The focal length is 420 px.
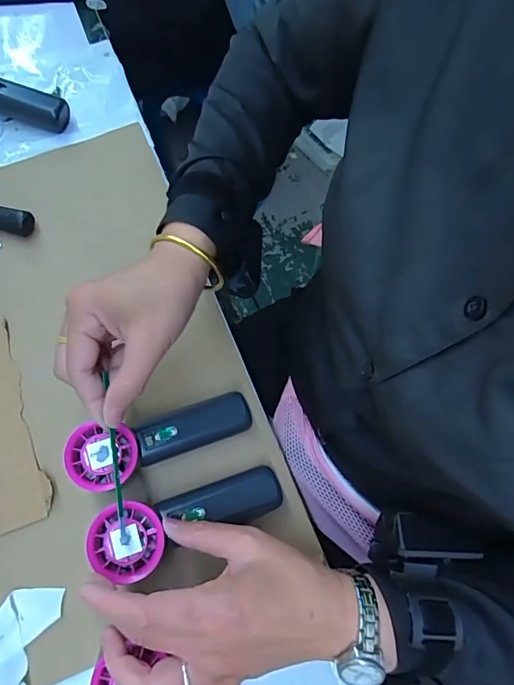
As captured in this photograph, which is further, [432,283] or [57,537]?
[57,537]

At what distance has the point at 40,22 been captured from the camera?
0.539 m

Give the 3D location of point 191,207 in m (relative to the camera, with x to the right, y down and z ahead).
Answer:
(-0.050, -0.097, 0.304)

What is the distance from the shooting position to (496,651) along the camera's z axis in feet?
0.891

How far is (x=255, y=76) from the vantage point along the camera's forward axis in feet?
1.107

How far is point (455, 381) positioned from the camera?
0.720 ft

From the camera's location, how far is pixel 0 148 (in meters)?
0.467

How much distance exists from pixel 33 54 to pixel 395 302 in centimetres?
57.3

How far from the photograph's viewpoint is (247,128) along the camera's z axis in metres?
0.333

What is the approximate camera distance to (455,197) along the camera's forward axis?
0.214 m

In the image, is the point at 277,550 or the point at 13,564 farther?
the point at 13,564

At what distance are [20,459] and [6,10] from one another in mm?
601

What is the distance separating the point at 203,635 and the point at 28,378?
0.278m

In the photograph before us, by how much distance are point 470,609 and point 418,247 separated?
0.767 ft

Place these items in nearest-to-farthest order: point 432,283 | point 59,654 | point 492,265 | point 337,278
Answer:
point 492,265
point 432,283
point 337,278
point 59,654

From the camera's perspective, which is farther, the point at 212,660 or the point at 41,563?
the point at 41,563

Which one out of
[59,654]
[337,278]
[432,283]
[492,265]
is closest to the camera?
[492,265]

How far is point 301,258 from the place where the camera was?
1.303 m

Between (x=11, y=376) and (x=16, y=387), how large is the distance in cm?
1.3

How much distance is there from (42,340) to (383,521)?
0.340m

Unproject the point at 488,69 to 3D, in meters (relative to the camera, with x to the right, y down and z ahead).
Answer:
(0.096, -0.115, 0.196)

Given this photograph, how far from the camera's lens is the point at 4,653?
0.304 meters

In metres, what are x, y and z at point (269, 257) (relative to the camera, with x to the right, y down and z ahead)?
(0.024, -0.255, 1.297)
